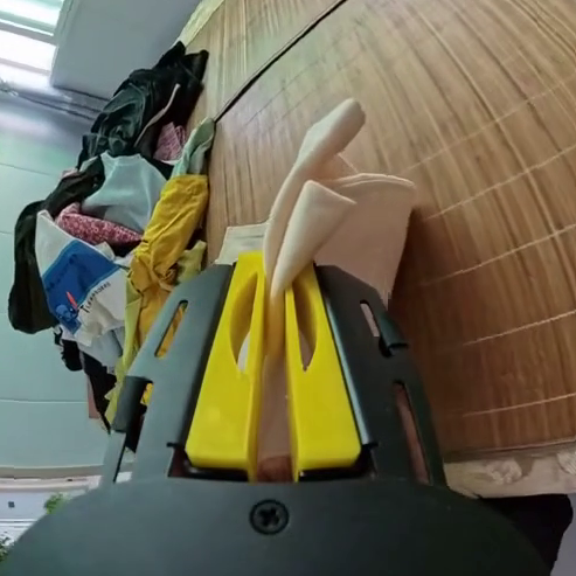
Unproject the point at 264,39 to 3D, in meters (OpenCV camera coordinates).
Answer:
(-0.057, -0.682, 0.742)

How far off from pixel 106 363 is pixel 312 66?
1.148 meters

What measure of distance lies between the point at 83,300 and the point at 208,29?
3.905 ft

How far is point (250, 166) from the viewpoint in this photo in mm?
712

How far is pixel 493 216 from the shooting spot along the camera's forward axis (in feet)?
1.087

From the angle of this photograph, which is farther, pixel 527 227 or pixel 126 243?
pixel 126 243

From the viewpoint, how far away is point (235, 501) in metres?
0.049

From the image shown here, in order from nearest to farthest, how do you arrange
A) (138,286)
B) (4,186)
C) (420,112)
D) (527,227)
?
(527,227) → (420,112) → (138,286) → (4,186)

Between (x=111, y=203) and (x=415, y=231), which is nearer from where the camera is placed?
(x=415, y=231)

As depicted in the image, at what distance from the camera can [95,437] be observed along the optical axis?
2119 millimetres

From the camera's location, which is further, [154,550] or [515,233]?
[515,233]

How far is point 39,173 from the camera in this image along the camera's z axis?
2.208 metres

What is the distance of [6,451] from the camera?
5.296 ft

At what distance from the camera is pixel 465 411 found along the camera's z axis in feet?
1.070

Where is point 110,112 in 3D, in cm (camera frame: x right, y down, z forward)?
(-65.8, -64.9, 100.0)

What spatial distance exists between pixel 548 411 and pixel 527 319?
0.099 metres

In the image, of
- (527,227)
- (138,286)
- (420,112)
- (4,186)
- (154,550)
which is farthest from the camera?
(4,186)

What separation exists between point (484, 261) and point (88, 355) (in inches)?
54.84

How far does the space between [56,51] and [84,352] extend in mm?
2527

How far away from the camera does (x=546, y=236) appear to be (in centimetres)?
28.4

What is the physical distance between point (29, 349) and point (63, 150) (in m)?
1.772

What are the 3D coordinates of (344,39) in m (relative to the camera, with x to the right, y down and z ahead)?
(0.118, -0.490, 0.532)

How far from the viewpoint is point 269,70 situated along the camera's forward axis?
70.4 cm
